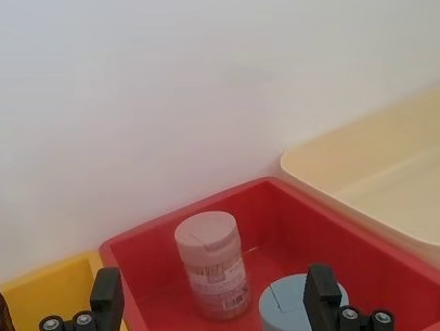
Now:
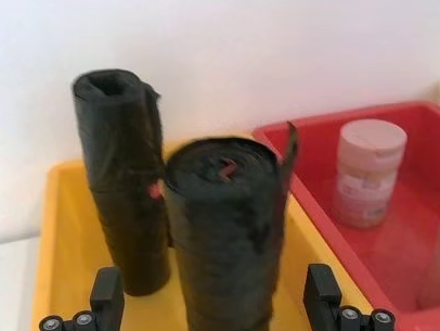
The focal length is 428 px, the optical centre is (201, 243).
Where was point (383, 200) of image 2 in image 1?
[236, 288]
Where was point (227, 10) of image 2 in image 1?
[29, 145]
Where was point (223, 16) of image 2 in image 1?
[27, 151]
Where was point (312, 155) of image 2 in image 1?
[169, 254]
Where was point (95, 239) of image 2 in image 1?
out of view
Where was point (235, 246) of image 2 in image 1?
out of view
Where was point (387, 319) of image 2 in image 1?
on the gripper
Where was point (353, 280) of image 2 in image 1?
out of view
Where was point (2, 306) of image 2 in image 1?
out of view
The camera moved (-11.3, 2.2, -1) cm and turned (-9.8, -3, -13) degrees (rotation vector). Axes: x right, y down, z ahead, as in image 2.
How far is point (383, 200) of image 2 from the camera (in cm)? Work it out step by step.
Same point in image 1: (236, 288)
Lens distortion: small
Without the rotation = (236, 288) rotated by (9.8, 3, 13) degrees = (256, 225)
Parallax in x = 256 − 383 = -127 px
Pixels from centre = 256 − 201 = 55 px
Depth = (focal length × move right − pixels from centre × move ahead) ÷ parallax = (428 × (-11.3) − 55 × (-1)) ÷ (-127) = (-4836.4 − (-55)) ÷ (-127) = -4781.4 ÷ (-127) = 37.6 cm
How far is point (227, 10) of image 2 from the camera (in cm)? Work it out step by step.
Same point in image 1: (29, 145)
Lens distortion: small
Without the rotation = (29, 145) rotated by (9.8, 3, 13) degrees = (80, 31)
Parallax in x = 80 − 227 = -147 px
Pixels from centre = 80 − 201 = -121 px
Depth = (focal length × move right − pixels from centre × move ahead) ÷ parallax = (428 × (-11.3) − (-121) × (-1)) ÷ (-147) = (-4836.4 − 121) ÷ (-147) = -4957.4 ÷ (-147) = 33.7 cm
